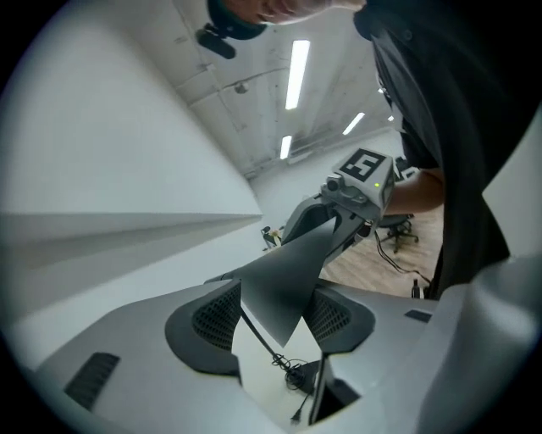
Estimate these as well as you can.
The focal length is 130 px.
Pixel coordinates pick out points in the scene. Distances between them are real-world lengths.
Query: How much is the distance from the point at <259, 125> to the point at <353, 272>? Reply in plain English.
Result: The point at <353, 272> lies at a distance from the point at <259, 125> of about 3.59 metres.
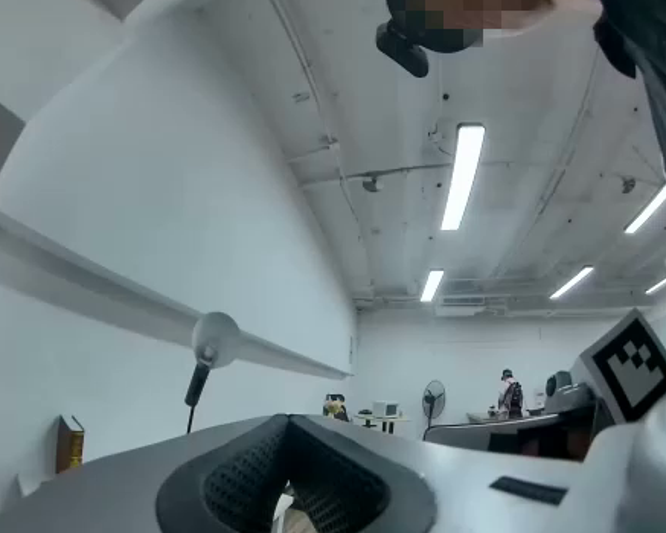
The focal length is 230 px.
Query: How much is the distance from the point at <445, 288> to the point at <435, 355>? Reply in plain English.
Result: The point at <435, 355> lies at a distance from the point at <445, 288> of about 1.54 metres.
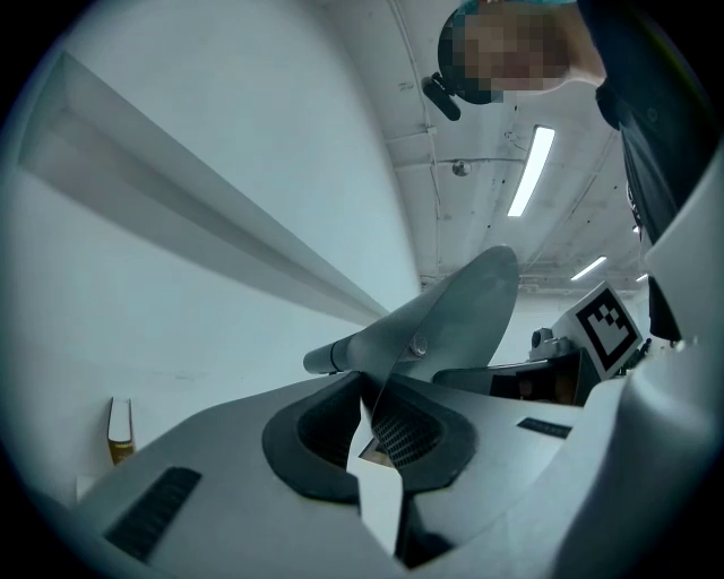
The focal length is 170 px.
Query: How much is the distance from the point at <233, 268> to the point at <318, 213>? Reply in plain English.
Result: The point at <318, 213> lies at a distance from the point at <233, 268> of about 0.32 metres.
